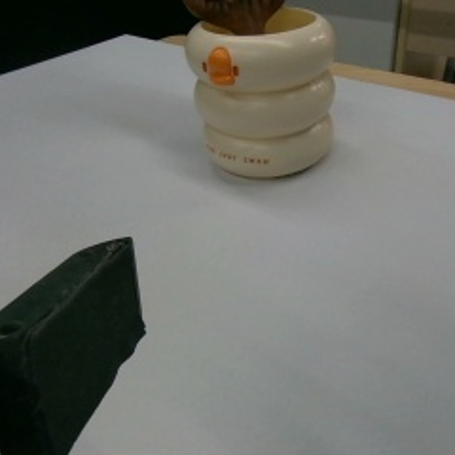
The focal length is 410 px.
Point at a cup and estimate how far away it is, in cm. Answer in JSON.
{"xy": [264, 90], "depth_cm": 26.1}
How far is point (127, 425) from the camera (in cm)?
17.0
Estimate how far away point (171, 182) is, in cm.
31.0
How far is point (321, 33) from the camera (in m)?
0.265
